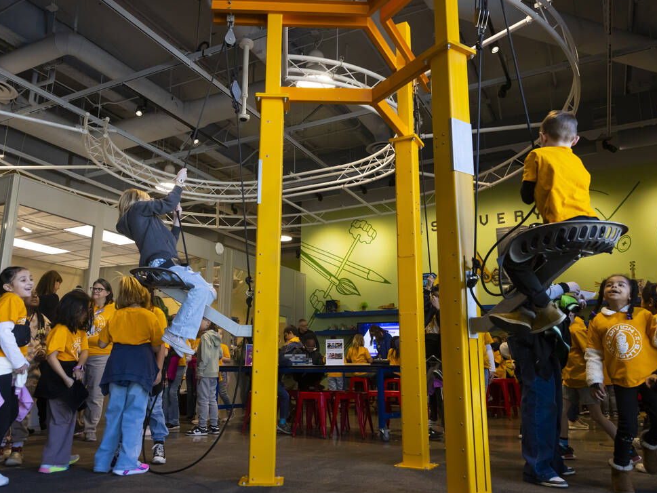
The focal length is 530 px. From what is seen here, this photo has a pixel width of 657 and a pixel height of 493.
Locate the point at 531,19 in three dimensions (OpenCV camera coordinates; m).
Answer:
(2.36, -2.65, 6.30)

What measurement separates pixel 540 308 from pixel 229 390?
29.5 feet

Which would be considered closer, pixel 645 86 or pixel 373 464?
pixel 373 464

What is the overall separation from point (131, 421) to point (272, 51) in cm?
266

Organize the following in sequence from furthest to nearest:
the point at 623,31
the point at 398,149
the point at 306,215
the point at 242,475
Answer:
the point at 306,215
the point at 623,31
the point at 398,149
the point at 242,475

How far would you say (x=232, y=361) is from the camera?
33.0ft

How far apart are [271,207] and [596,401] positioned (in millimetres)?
2915

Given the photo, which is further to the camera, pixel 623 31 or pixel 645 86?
pixel 645 86

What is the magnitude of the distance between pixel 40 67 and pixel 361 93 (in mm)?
7579

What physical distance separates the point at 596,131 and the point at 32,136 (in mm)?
11700

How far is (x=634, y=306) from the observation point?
4058 mm

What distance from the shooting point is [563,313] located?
2.58 m

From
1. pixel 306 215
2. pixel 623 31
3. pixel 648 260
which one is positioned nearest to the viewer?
pixel 623 31

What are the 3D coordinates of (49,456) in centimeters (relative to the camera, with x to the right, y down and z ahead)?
(-191, 144, 358)

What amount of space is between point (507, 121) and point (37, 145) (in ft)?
33.6

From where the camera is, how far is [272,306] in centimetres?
329

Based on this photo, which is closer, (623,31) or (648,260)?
(623,31)

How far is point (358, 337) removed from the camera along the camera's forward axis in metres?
8.90

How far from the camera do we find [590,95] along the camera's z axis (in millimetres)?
11387

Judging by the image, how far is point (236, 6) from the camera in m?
3.59

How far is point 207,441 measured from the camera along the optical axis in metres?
5.54

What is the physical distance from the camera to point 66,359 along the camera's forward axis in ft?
13.5

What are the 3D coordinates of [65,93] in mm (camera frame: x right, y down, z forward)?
(-5195, -3010, 10356)
